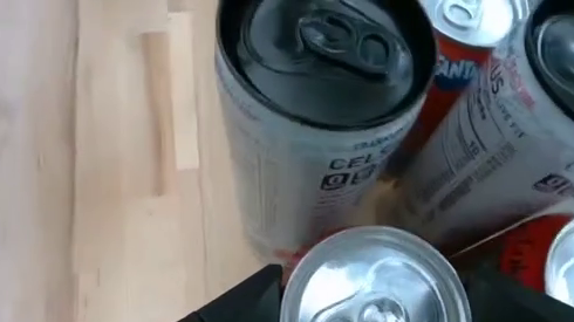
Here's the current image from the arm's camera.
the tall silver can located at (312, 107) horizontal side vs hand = left
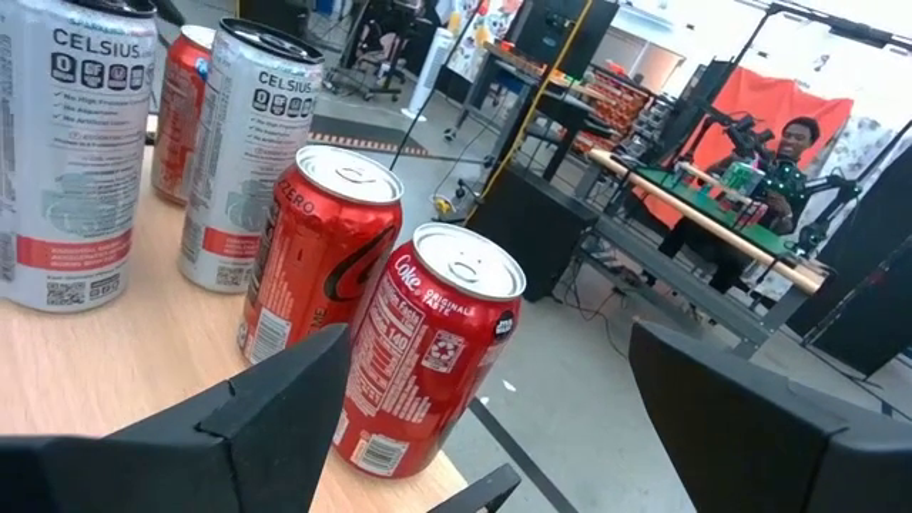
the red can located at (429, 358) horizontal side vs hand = left
